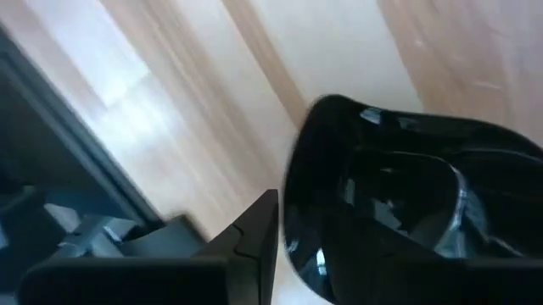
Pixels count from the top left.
The glossy black plate at (407, 203) is located 4 centimeters from the end effector's fingertips.
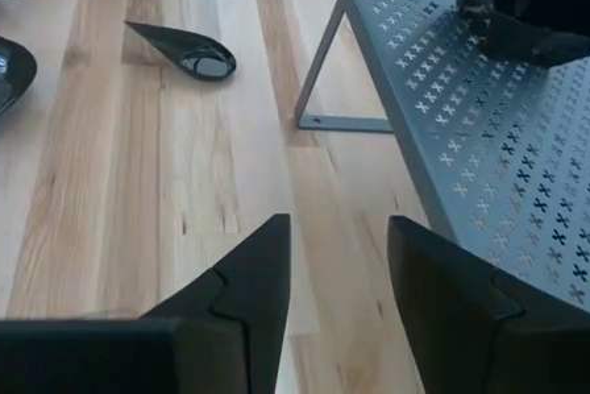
The glossy black teardrop plate at (183, 50) is located 31 centimeters from the end effector's fingertips.
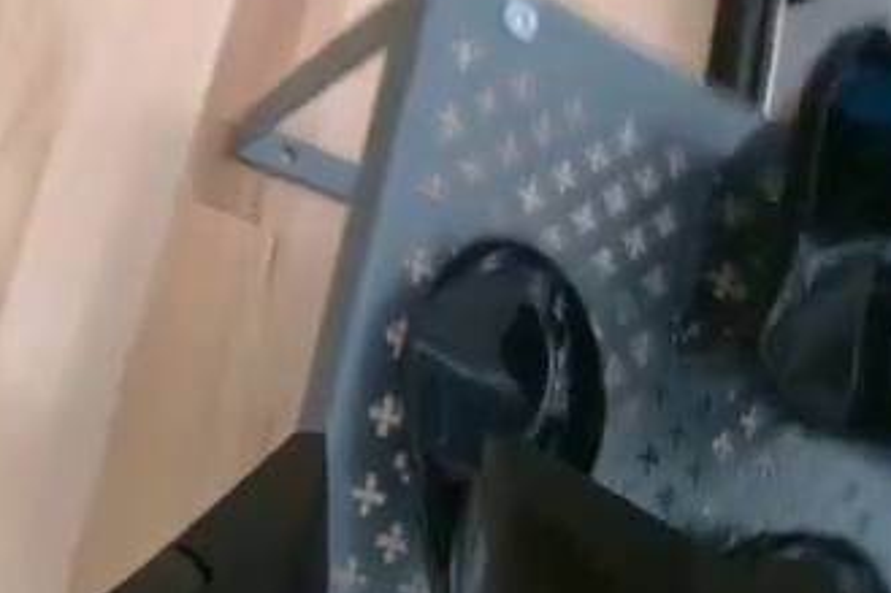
The pointed black mini plate at (499, 356) is located 8 centimeters from the end effector's fingertips.
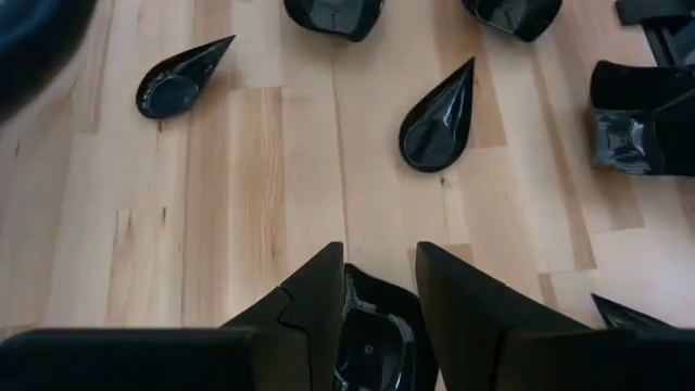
The teardrop plate at (437, 109) is located 19 centimeters from the end effector's fingertips.
